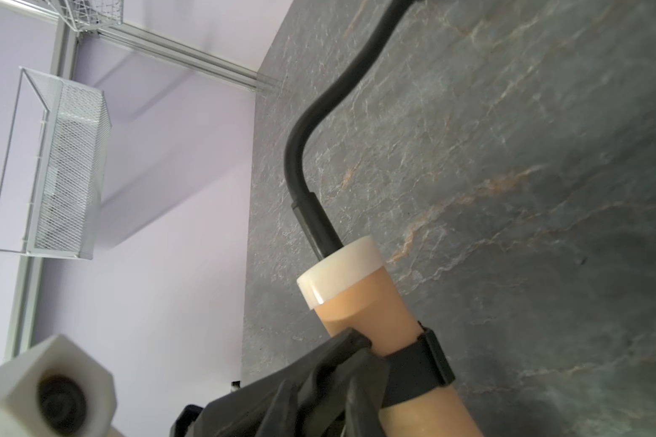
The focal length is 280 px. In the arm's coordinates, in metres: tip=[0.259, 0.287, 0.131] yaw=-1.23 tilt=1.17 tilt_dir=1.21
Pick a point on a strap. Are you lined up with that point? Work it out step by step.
Strap: at (419, 365)
Going straight down, the gripper lands at: (332, 394)
Offset right in the picture ≈ 0.005 m
Offset up in the picture ≈ 0.006 m
Picture right, in the arm's axes = (cos(yaw), sin(yaw)) = (cos(-1.23), sin(-1.23)) = (0.334, -0.942)
Picture up, in the arm's axes = (-sin(yaw), cos(yaw)) = (0.942, 0.334)
Move = offset right · picture right + offset up · picture up = 0.005 · (0.334, -0.942) + 0.006 · (0.942, 0.334) = (0.007, -0.003) m
New position = tip + move = (0.259, 0.287) + (0.007, -0.003) = (0.266, 0.284) m
Distance to move = √(0.007² + (-0.003)²) = 0.008 m
Lined up (within 0.02 m)? 0.008 < 0.02, so yes
